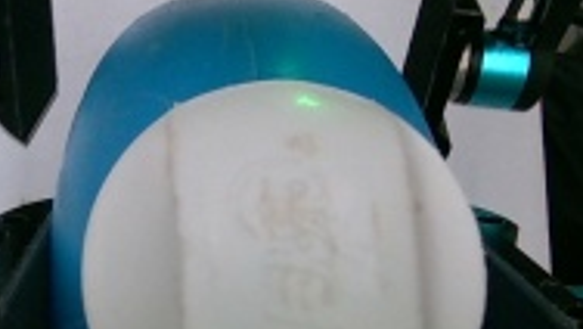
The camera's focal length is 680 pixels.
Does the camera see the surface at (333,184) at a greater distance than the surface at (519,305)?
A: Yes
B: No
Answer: B
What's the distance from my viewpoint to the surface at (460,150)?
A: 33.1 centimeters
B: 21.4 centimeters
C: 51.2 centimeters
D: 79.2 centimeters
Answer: A
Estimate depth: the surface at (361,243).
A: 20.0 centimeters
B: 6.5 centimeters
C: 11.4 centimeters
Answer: B
